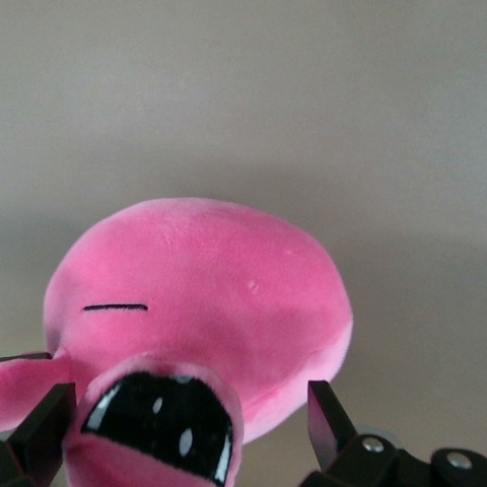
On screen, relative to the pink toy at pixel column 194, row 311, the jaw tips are lower.
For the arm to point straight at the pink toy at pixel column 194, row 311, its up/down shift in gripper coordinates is 0.03 meters up.
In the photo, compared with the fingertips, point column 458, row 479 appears lower.
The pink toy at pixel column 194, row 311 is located 0.03 meters from the end effector's fingertips.
